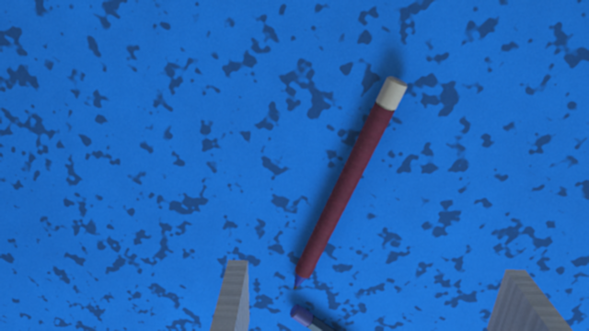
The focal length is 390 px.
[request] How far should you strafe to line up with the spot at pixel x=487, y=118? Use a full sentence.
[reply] Compared with the fingertips, the spot at pixel x=487, y=118 sits off to the side by 6.9 centimeters right.
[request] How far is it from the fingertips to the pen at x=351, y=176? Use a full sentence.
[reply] The pen at x=351, y=176 is located 8.4 centimeters from the end effector's fingertips.
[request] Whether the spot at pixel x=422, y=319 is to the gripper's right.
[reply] yes
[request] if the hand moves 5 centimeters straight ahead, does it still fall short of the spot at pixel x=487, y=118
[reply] yes
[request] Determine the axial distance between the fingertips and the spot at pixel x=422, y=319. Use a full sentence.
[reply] Ignoring sideways offset, the spot at pixel x=422, y=319 is ahead of the fingertips along the gripper's axis by 9.2 centimeters.
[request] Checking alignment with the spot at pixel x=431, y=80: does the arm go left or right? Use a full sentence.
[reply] Compared with the jaws, the spot at pixel x=431, y=80 is off to the right.
